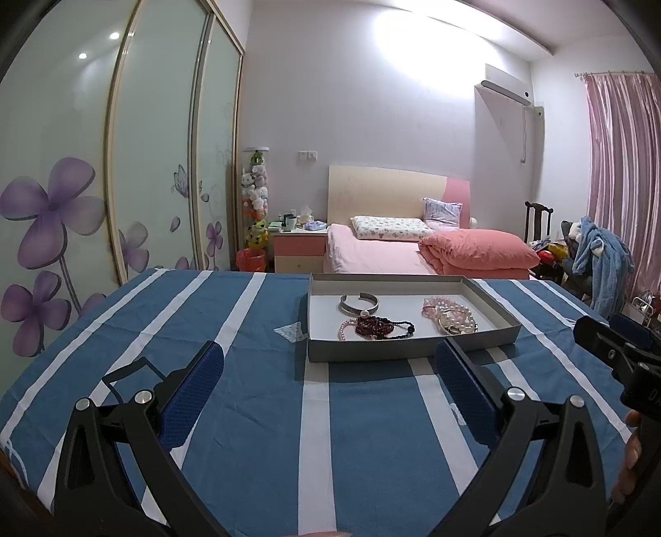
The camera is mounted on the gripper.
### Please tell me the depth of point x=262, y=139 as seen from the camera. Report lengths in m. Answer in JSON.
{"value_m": 2.1}

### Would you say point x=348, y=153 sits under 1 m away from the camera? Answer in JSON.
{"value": false}

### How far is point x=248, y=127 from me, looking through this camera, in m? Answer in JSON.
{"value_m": 2.0}

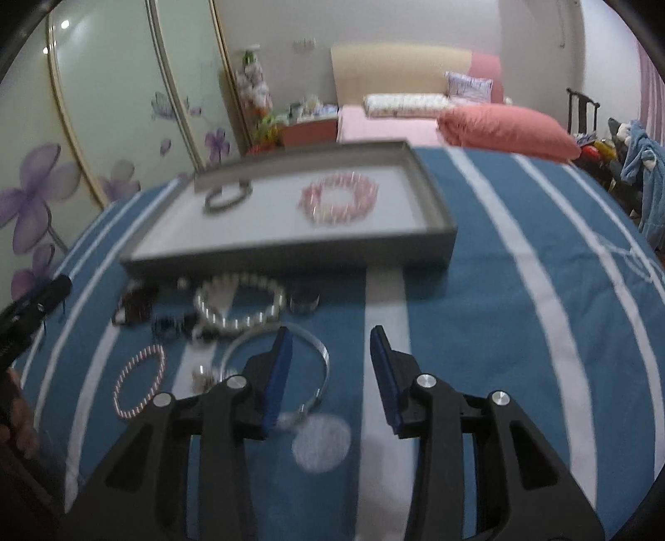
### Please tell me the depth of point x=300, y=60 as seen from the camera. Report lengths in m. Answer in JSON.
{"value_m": 1.6}

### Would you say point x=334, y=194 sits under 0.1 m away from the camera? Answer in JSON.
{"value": false}

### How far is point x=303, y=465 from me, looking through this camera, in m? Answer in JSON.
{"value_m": 0.1}

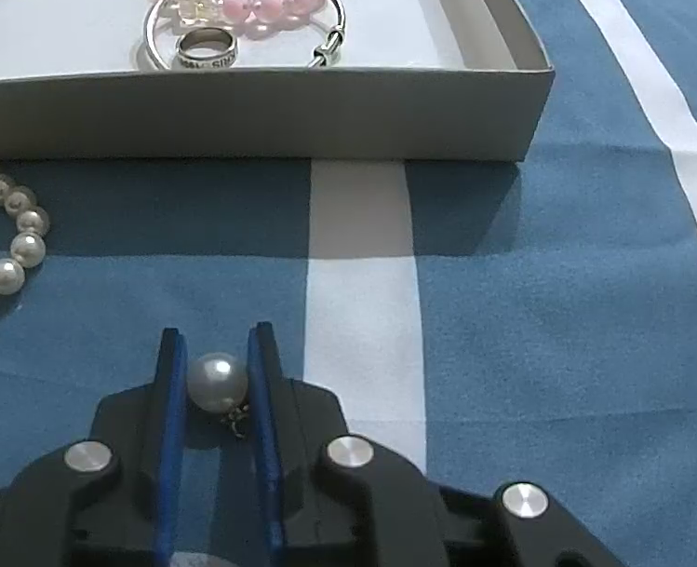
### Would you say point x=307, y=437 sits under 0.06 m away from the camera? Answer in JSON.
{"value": false}

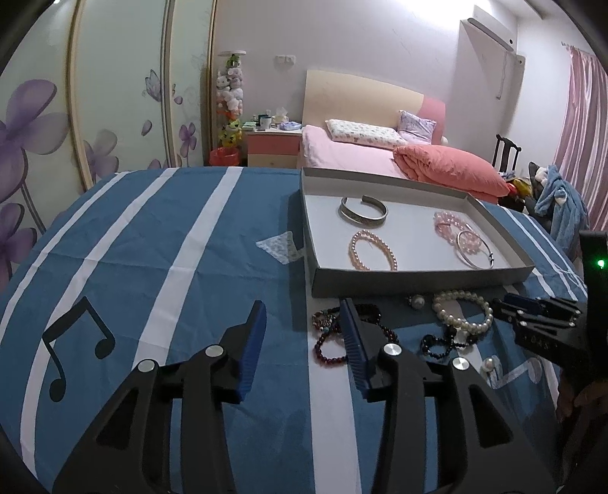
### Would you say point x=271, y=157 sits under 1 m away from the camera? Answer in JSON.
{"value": false}

